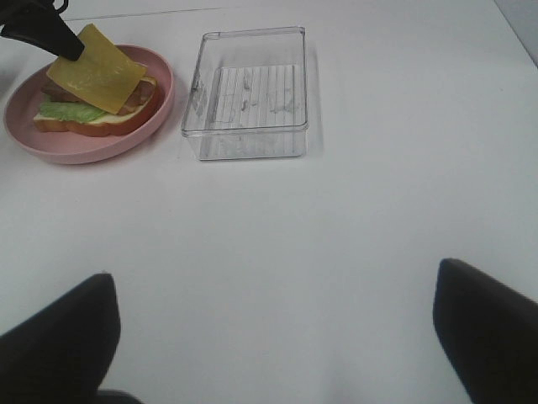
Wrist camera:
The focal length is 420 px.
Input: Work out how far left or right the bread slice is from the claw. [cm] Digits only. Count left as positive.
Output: 17.3
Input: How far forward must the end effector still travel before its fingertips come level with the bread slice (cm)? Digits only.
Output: 38.2
